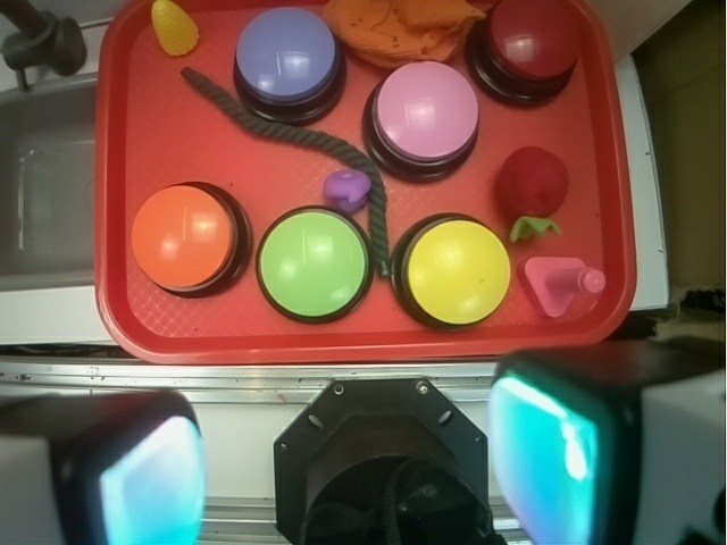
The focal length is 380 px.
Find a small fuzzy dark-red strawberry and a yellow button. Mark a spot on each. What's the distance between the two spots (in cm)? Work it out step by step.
Small fuzzy dark-red strawberry: at (533, 181), depth ≈ 24.4 cm
Yellow button: at (458, 270), depth ≈ 24.8 cm
Difference in the image plane ≈ 7.8 cm
Depth difference = 24.8 - 24.4 = 0.4 cm
Distance = √(difference in the image plane² + depth difference²) = √(7.8² + 0.4²) = 7.8 cm
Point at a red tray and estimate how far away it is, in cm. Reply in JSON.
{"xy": [136, 147], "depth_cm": 29.1}
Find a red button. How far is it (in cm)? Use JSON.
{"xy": [534, 40], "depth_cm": 25.3}
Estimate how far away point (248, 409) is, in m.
0.29
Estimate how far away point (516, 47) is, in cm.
25.5
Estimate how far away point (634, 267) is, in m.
0.27
